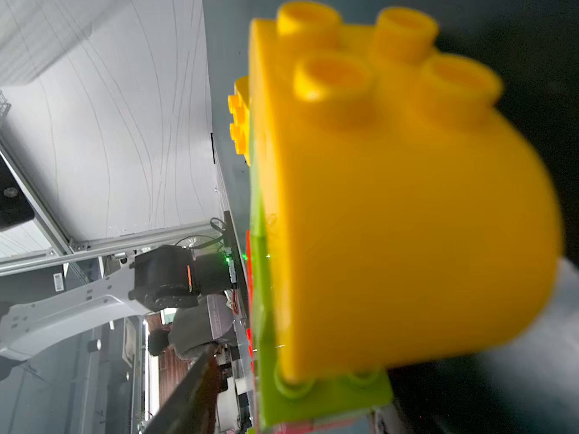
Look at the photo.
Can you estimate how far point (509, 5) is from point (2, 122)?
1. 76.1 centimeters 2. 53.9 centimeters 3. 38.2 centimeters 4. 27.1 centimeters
1
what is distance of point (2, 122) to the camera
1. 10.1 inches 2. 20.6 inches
2
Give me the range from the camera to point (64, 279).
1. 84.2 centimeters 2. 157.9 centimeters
1
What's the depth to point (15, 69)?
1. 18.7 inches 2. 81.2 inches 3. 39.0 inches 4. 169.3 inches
1
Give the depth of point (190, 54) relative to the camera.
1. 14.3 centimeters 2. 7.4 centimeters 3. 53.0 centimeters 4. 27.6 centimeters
3
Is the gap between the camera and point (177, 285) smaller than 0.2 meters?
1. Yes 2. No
2
